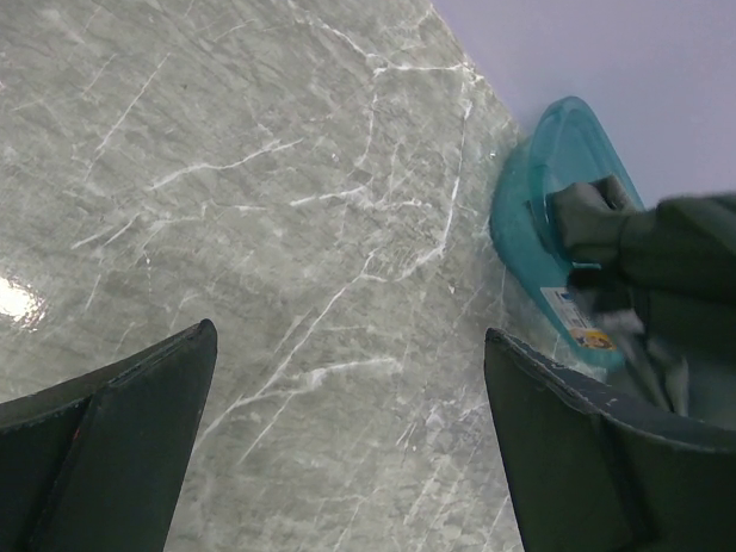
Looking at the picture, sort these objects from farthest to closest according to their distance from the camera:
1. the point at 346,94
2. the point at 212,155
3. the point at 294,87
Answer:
1. the point at 346,94
2. the point at 294,87
3. the point at 212,155

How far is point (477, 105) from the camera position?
0.56 m

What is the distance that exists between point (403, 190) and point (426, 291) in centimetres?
9.9

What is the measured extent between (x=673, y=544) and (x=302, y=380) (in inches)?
11.45

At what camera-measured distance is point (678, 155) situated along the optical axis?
59.1 centimetres

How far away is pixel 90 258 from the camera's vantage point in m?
0.26

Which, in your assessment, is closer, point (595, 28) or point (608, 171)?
point (595, 28)

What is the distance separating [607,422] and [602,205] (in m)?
0.40

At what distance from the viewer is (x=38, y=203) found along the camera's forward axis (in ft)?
0.80

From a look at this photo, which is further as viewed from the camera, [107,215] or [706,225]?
[706,225]

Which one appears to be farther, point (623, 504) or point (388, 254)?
point (388, 254)

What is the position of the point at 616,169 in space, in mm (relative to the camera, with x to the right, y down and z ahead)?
(334, -143, 626)

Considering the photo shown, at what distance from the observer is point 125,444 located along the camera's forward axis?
9.5 centimetres

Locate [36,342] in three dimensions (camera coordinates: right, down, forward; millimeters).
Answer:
(-168, 34, 233)

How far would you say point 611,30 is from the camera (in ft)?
1.64

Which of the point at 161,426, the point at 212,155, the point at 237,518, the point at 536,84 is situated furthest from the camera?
the point at 536,84

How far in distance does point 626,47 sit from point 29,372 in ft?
2.00

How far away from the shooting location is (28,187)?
0.24 m

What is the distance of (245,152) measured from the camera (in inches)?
13.13

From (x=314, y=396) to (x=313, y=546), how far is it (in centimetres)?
10.2

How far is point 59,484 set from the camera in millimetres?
74

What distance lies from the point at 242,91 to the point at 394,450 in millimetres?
304

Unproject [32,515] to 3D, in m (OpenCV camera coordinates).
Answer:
(-0.050, 0.036, 0.069)
